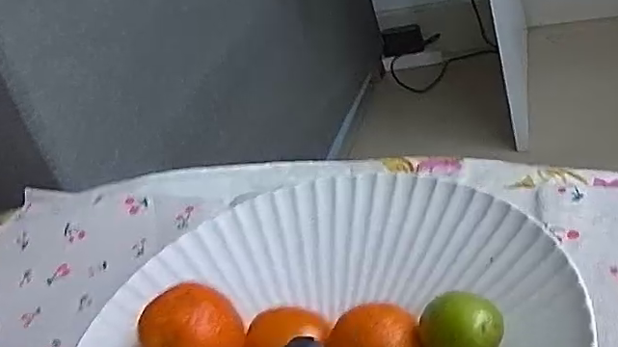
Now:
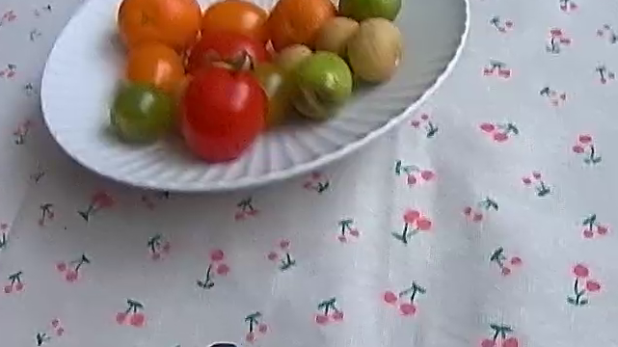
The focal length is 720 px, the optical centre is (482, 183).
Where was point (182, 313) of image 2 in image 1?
out of view
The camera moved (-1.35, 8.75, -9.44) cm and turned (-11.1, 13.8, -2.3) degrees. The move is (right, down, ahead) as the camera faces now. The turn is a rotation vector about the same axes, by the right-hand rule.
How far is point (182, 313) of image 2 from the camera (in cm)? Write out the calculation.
Same point in image 1: out of view, so can't triangulate
Depth ~ 26.4 cm
